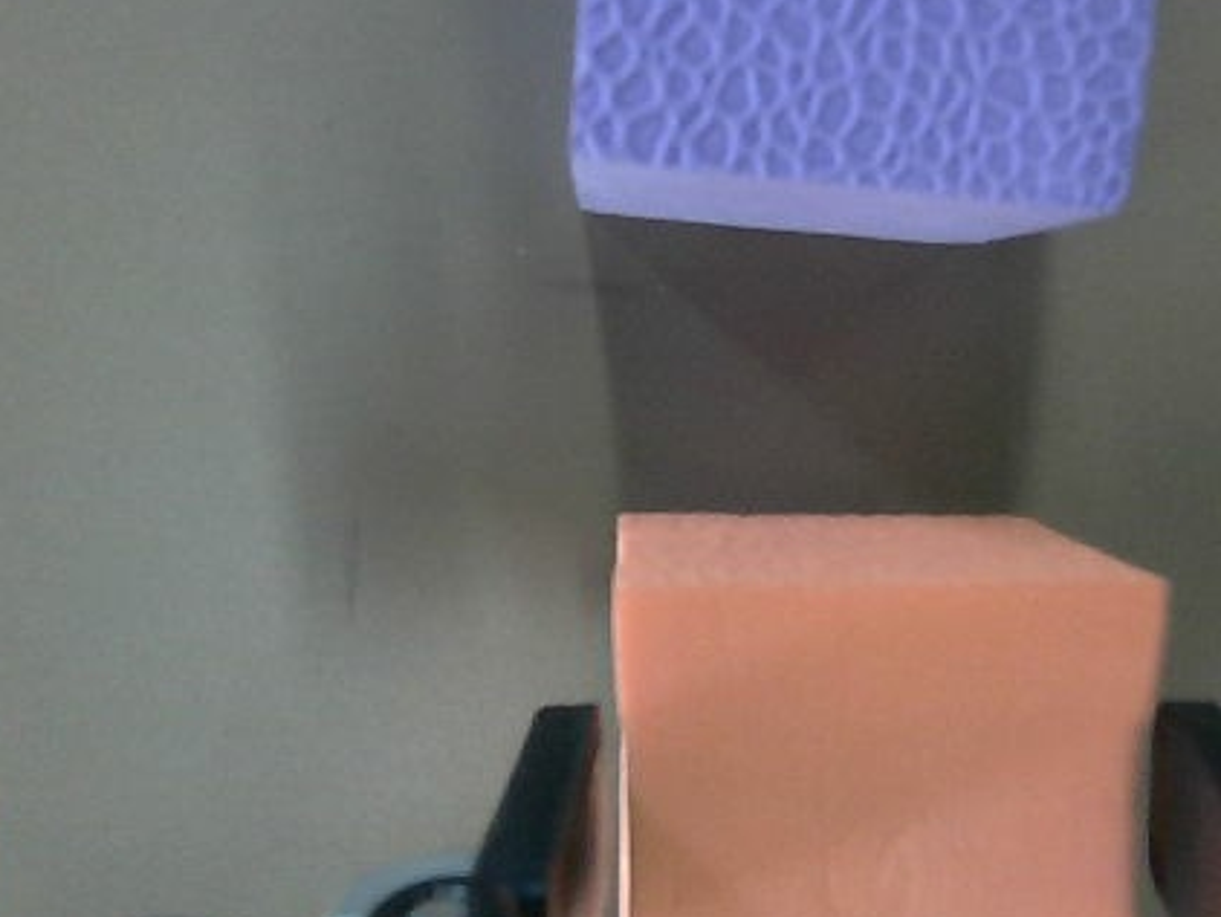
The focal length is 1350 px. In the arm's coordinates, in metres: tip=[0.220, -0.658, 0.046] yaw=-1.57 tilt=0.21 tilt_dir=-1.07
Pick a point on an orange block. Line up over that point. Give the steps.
Orange block: pixel (886, 710)
Where the gripper would land: (882, 772)
Gap right in the picture ≈ -0.002 m
Gap up in the picture ≈ 0.011 m
Picture right, in the arm's axes = (cos(yaw), sin(yaw)) = (cos(-1.57), sin(-1.57)) = (0.001, -1.000)
Picture up, in the arm's axes = (-sin(yaw), cos(yaw)) = (1.000, 0.001)
Move = gap right × picture right + gap up × picture up = -0.002 × (0.001, -1.000) + 0.011 × (1.000, 0.001) = (0.011, 0.002) m
Target = tip + move = (0.220, -0.658) + (0.011, 0.002) = (0.231, -0.656) m
Length of the move = √(0.011² + 0.002²) = 0.011 m
Lined up to begin with (within 0.02 m)? 0.011 < 0.02, so yes
